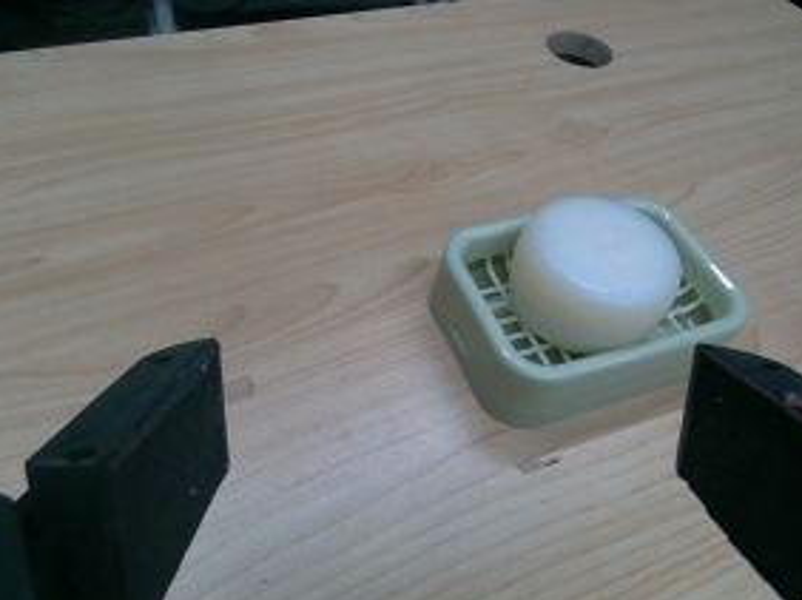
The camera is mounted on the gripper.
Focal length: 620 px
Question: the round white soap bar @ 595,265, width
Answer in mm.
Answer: Close to 62 mm.

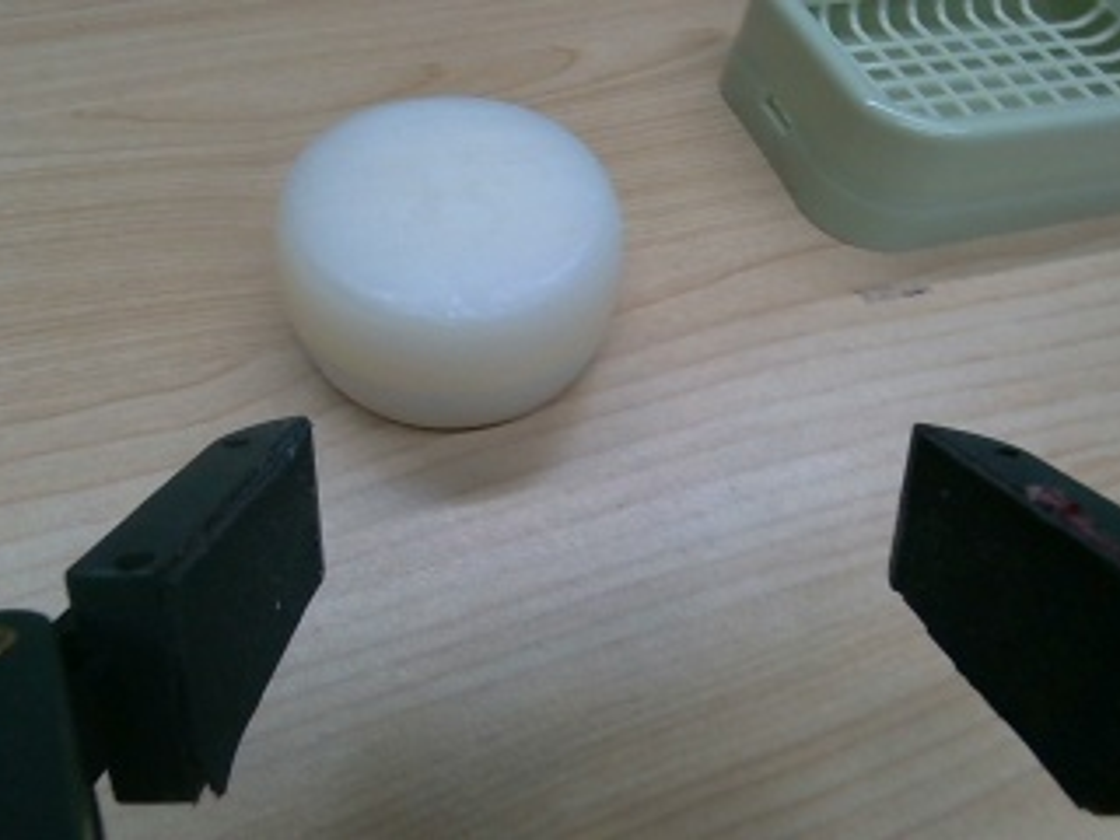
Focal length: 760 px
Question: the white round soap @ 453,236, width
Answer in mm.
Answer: Close to 61 mm.

